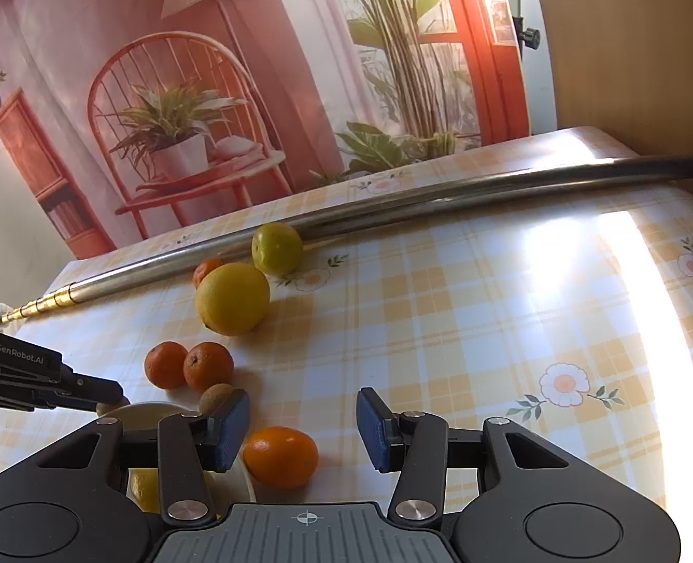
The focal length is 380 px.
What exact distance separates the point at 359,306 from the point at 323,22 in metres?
0.56

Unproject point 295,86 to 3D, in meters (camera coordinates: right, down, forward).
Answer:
(-0.086, -0.368, 0.662)

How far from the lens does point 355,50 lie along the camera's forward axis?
0.61m

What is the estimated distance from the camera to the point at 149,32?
0.57m

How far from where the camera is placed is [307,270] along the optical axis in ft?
1.13

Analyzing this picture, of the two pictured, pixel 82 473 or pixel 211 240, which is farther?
pixel 211 240

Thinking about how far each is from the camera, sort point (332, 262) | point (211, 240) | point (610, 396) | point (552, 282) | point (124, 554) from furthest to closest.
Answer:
1. point (211, 240)
2. point (332, 262)
3. point (552, 282)
4. point (610, 396)
5. point (124, 554)

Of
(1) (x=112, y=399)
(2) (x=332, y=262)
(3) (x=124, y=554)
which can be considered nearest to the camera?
(3) (x=124, y=554)

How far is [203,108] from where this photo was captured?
68.8 centimetres

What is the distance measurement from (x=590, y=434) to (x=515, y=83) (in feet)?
2.12

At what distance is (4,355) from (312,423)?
192 mm

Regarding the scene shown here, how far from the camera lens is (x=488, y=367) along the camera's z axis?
8.58 inches

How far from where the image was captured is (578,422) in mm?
172

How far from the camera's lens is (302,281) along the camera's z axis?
334 millimetres

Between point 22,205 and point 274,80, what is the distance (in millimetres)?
997

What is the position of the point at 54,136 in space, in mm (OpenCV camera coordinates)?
(-695, -375, 701)

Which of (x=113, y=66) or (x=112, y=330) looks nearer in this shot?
(x=112, y=330)

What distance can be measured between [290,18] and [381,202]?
1.533ft

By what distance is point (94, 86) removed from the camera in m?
0.63

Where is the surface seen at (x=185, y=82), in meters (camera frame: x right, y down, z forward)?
(-0.303, -0.401, 0.647)

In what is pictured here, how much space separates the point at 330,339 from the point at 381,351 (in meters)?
0.04

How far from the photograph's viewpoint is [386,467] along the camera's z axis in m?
0.09

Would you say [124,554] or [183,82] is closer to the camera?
[124,554]
